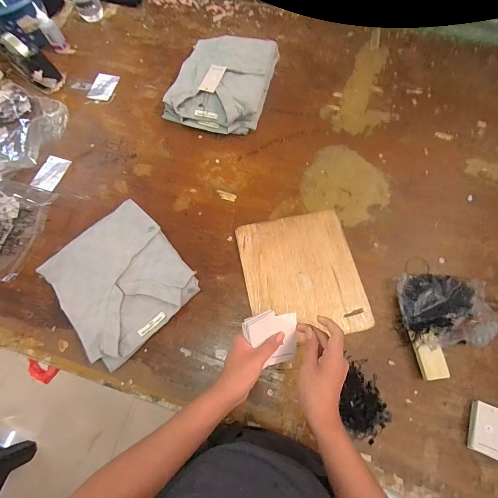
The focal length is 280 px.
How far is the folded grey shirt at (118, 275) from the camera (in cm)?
62.8
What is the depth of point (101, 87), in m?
0.867
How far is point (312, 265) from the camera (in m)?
0.636
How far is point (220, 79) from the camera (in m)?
0.740
